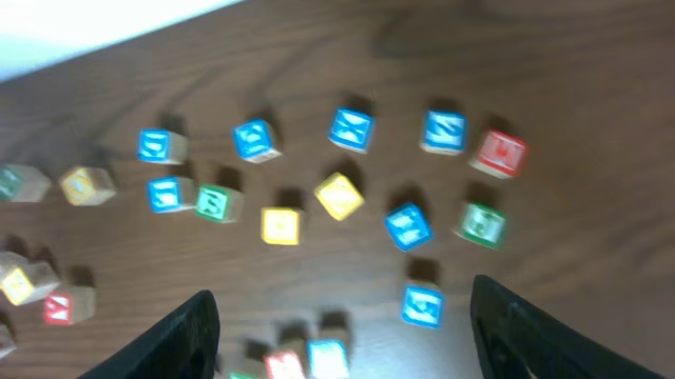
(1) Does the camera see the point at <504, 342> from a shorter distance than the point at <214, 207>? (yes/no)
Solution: Yes.
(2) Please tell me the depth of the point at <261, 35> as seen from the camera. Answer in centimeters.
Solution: 35.2
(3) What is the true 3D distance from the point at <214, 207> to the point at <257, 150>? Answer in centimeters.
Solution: 6.8
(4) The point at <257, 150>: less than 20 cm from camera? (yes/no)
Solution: No.
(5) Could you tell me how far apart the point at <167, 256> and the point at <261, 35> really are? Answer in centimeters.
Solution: 25.1
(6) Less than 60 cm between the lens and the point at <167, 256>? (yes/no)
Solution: Yes.
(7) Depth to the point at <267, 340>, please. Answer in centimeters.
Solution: 33.7
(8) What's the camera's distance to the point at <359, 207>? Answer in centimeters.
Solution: 32.9
